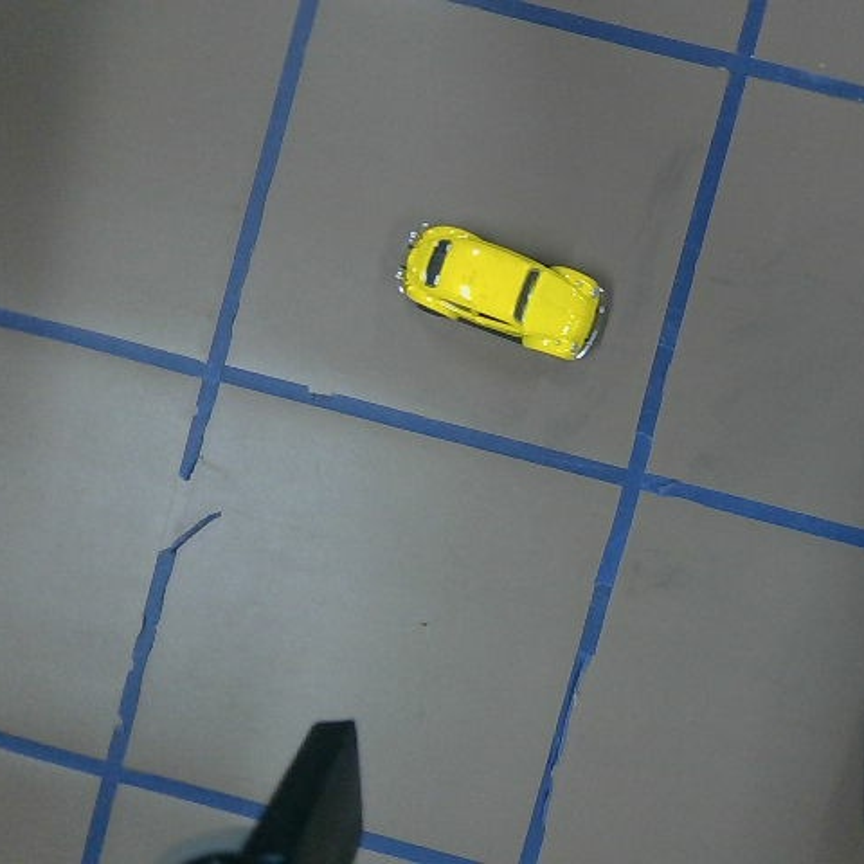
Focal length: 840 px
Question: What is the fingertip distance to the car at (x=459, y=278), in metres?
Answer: 0.328 m

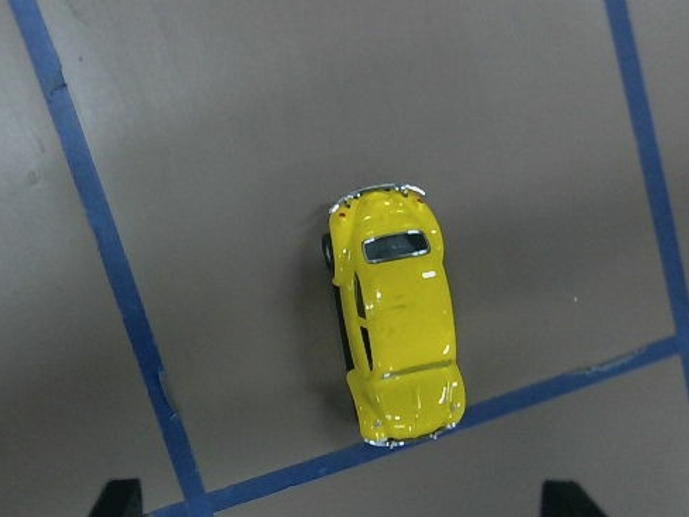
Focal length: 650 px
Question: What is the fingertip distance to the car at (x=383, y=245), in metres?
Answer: 0.120 m

